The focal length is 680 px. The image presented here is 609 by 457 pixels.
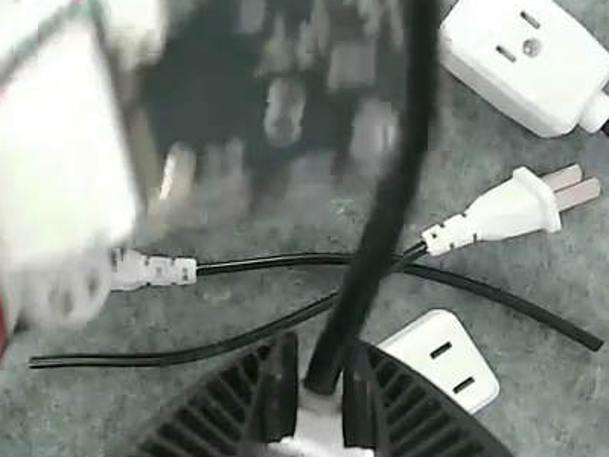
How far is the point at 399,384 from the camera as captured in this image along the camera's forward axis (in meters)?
0.115

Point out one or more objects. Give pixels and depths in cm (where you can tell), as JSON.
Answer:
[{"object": "white outlet", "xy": [526, 66], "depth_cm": 19.4}, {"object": "white loose plug", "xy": [515, 206], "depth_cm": 19.2}, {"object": "white held plug", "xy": [326, 448]}, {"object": "white socket", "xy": [439, 360], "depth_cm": 19.1}]

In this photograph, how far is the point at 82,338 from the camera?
8.64 inches

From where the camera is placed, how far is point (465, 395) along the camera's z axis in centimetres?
19.0

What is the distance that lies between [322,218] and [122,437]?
92mm

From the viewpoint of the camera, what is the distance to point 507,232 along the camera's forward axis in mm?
193

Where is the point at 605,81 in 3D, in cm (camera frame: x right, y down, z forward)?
(8.8, -4.3, 19.6)

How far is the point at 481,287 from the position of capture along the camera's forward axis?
207mm

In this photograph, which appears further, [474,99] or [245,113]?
[474,99]

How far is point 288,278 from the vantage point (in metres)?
0.216

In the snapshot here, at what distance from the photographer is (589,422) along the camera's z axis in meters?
0.206

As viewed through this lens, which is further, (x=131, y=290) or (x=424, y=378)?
(x=131, y=290)

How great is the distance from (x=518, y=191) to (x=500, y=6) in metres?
0.053

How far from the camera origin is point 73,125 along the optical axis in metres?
0.102

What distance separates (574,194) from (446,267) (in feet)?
0.146

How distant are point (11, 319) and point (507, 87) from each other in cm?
14.3

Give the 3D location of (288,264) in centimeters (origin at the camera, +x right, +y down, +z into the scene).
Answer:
(-0.5, 1.1, 21.4)

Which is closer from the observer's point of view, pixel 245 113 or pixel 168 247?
pixel 245 113
